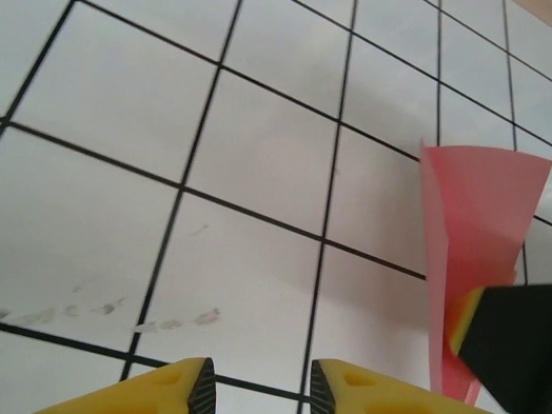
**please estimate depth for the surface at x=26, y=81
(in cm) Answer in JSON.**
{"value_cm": 22.9}

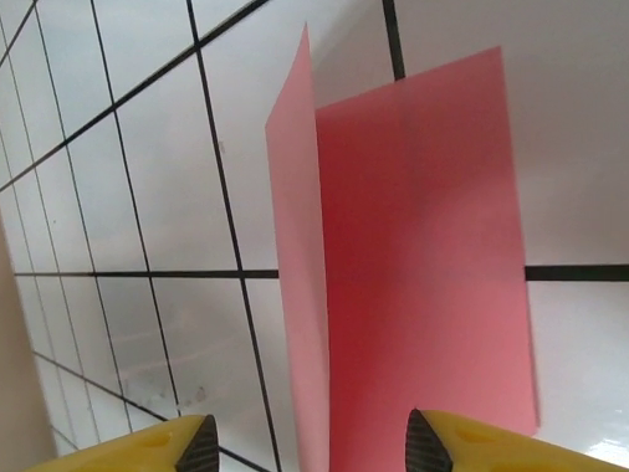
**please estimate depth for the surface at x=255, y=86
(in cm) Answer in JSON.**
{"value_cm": 18.8}

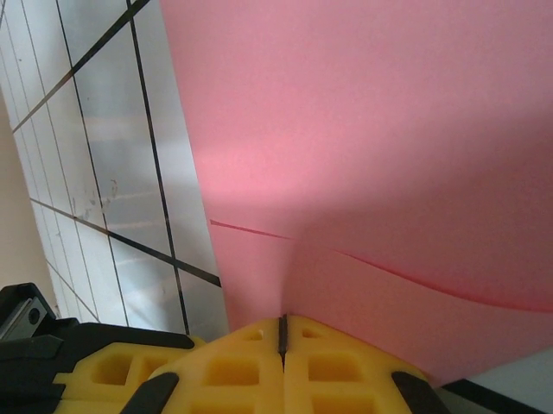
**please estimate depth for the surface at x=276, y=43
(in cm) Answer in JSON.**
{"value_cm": 7.6}

